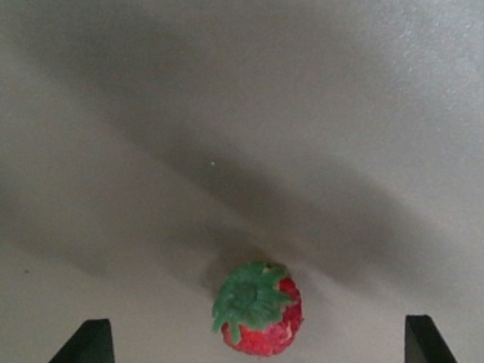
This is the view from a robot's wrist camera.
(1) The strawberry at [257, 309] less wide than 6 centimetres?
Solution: Yes
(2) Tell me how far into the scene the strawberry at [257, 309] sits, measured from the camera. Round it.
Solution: Somewhere near 17 centimetres.
